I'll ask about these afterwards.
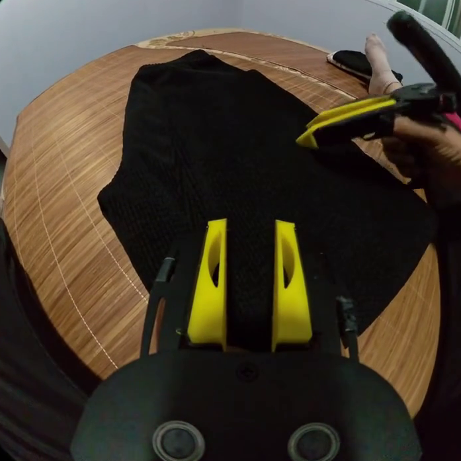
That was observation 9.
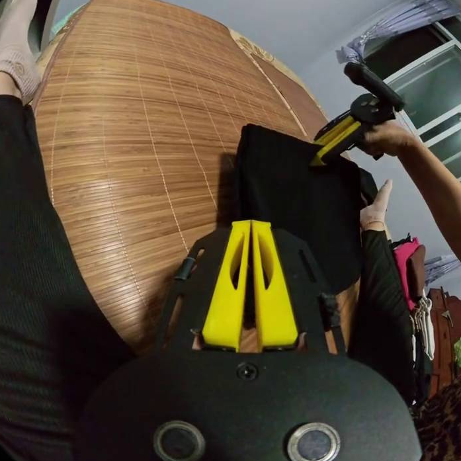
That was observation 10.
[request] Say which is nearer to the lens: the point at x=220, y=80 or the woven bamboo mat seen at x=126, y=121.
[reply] The woven bamboo mat seen at x=126, y=121.
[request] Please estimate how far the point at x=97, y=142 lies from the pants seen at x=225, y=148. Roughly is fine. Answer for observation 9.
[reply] The distance is about 28 cm.
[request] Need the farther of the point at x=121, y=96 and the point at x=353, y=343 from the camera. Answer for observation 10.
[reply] Looks like the point at x=353, y=343.
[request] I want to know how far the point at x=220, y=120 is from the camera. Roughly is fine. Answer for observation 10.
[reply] That's 40 cm.
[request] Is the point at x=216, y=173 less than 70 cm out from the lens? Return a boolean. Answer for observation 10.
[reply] true
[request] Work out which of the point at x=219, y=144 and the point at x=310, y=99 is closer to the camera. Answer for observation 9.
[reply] The point at x=219, y=144, I think.
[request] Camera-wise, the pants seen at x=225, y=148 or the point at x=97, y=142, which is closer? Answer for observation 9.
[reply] The pants seen at x=225, y=148 are closer.
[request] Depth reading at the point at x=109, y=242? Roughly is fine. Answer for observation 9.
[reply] Roughly 21 cm.
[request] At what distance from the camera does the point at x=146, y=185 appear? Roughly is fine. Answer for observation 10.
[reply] 25 cm or so.
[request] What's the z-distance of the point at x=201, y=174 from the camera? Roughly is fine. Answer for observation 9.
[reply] 23 cm from the camera.
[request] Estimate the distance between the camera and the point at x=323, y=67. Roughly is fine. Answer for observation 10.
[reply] The point at x=323, y=67 sits about 182 cm away.
